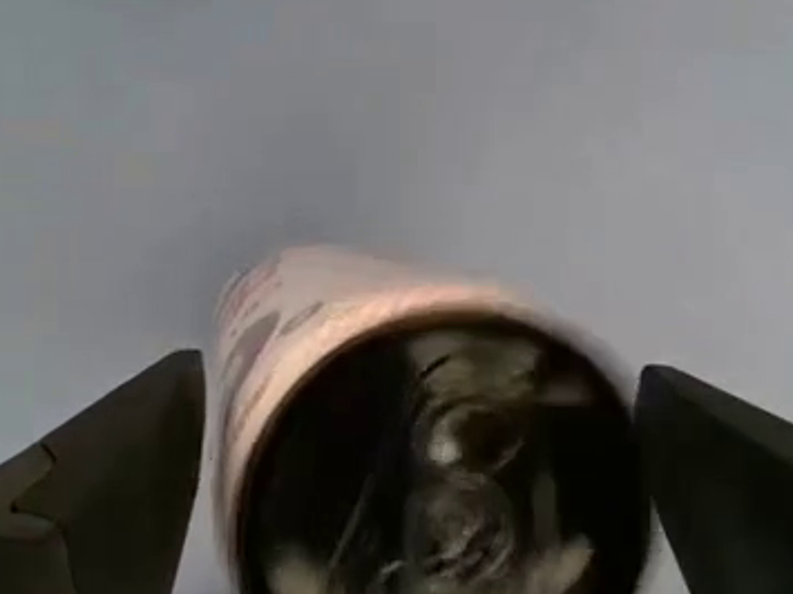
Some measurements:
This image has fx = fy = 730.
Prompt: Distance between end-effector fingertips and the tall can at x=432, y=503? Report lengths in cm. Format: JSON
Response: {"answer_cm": 1.6}

